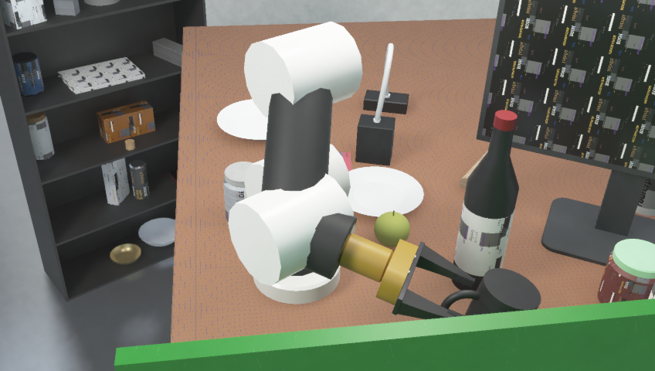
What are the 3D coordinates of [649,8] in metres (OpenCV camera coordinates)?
(0.471, -0.259, 1.022)

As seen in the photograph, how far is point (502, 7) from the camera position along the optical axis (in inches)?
43.59

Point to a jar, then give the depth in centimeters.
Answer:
(628, 272), 102.9 centimeters

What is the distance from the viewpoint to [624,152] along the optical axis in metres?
1.146

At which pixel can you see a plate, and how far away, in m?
(383, 191), 1.337 m

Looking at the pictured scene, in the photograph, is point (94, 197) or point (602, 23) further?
point (94, 197)

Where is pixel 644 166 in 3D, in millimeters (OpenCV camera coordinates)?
(518, -31, 1144)

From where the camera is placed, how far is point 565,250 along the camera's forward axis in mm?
1194

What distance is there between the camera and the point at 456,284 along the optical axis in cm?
112.0

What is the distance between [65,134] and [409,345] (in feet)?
6.282

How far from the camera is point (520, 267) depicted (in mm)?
1166

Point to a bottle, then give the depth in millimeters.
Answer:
(488, 205), 1013 millimeters

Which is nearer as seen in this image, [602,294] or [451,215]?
[602,294]

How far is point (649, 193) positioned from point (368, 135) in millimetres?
531

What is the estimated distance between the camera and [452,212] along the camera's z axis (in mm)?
1292

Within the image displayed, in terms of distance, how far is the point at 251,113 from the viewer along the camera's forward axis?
1.580 metres

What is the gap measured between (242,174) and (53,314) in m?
1.398

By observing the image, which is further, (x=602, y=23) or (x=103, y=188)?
(x=103, y=188)

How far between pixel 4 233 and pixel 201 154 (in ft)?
5.078

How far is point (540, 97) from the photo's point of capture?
3.791 ft
